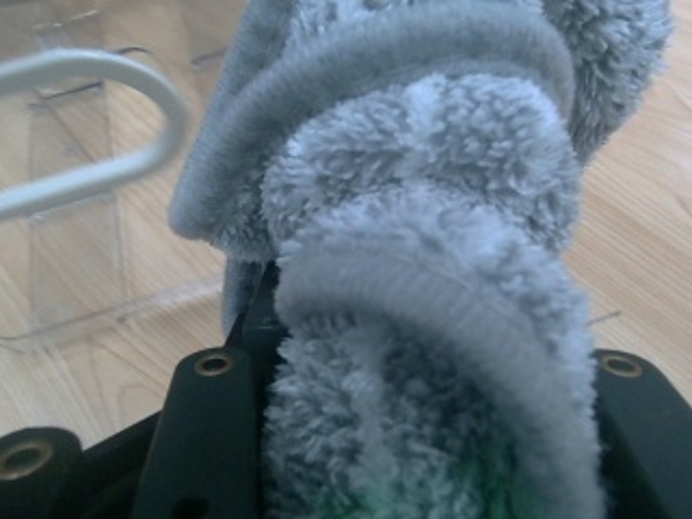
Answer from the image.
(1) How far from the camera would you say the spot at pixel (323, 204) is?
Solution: 7.0 cm
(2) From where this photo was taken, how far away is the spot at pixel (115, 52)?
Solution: 29.7 cm
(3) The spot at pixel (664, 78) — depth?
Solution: 24.9 cm
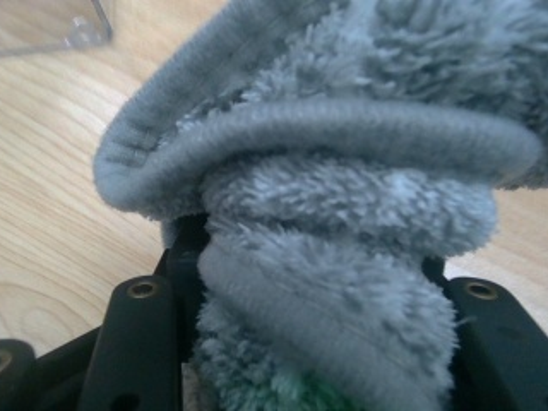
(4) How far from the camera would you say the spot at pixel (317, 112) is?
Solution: 6.1 cm
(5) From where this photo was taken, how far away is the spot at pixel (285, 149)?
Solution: 6.5 cm
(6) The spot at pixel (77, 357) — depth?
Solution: 6.5 cm
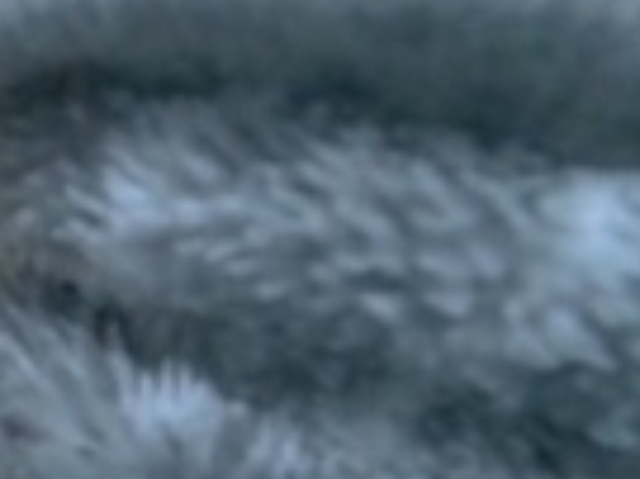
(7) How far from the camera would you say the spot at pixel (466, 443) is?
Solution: 6.3 cm
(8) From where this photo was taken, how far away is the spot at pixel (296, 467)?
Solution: 6.2 cm
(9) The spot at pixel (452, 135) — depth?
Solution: 6.2 cm
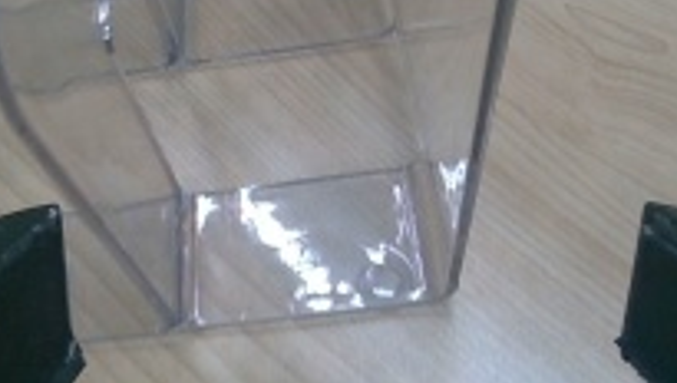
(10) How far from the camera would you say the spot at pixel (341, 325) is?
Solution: 20.8 cm
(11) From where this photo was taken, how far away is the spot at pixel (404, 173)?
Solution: 23.2 cm
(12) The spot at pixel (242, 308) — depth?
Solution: 21.2 cm
